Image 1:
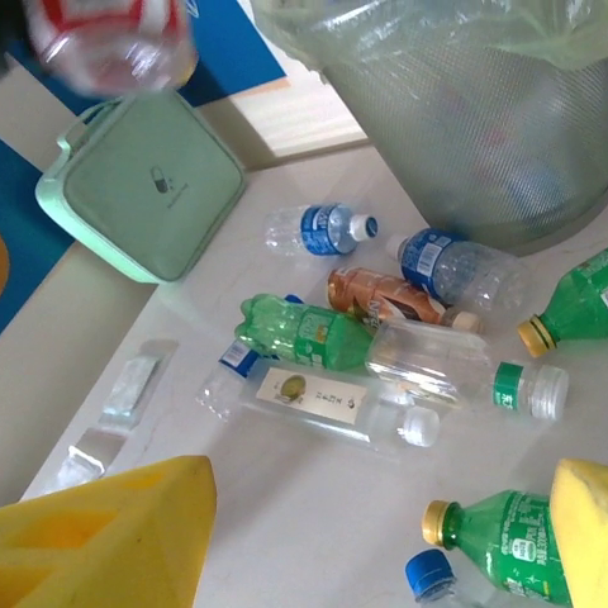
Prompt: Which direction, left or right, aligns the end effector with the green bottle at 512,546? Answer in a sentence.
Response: Relative to the end effector, the green bottle at 512,546 falls on the right.

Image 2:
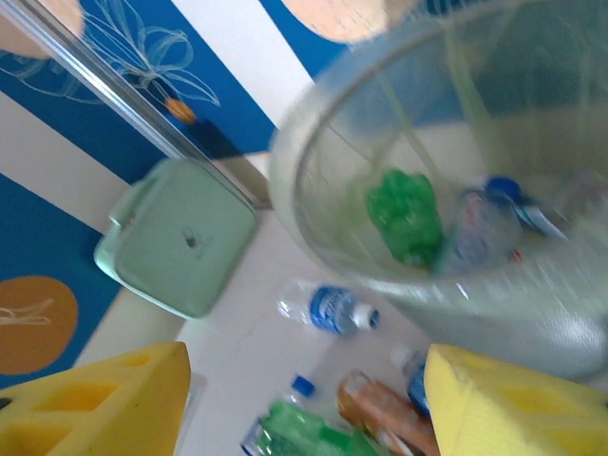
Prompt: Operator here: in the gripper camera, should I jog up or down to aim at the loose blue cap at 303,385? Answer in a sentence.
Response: Going by the hand-eye camera, the hand must shift toward the loose blue cap at 303,385 down.

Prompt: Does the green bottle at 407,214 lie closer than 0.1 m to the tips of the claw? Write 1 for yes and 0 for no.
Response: 0

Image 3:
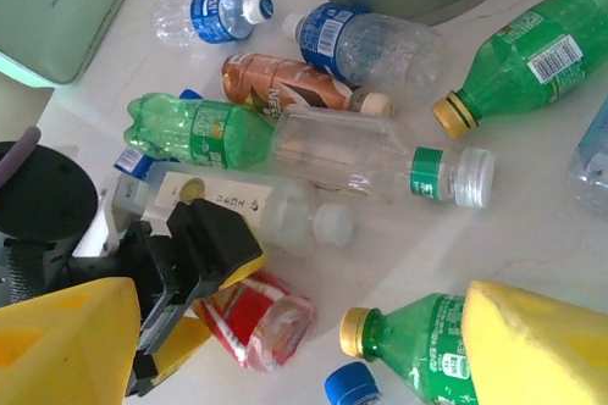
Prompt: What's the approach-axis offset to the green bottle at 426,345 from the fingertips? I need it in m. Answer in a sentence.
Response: Ignoring sideways offset, the green bottle at 426,345 is ahead of the fingertips along the gripper's axis by 0.109 m.

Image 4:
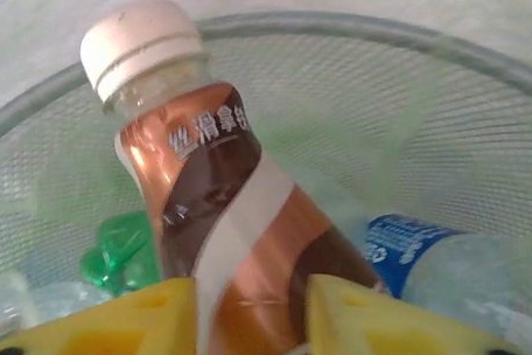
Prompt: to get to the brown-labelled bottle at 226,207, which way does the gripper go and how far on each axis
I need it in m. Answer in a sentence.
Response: The displacement from the fingertips to the brown-labelled bottle at 226,207 in the end-effector frame is 0.006 m left, 0.011 m up and 0.017 m forward.

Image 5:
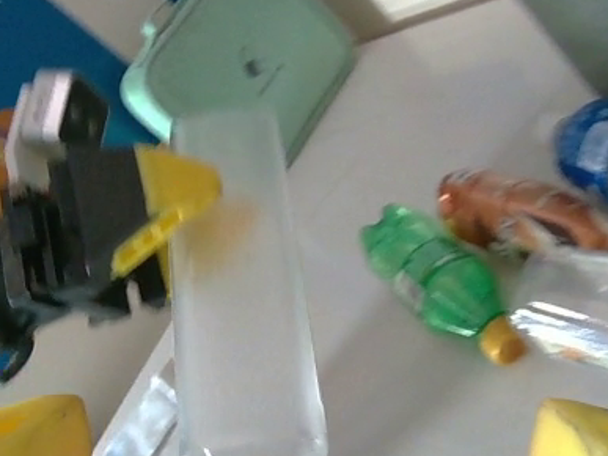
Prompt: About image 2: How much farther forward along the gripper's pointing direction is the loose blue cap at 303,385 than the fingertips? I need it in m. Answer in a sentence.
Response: The axial distance from the jaws to the loose blue cap at 303,385 is 0.276 m.

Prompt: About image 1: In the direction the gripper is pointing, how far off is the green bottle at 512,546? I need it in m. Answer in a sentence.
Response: The gripper's remaining advance to be level with the green bottle at 512,546 is 0.131 m.

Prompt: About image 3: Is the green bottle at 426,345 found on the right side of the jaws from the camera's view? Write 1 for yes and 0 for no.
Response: 1

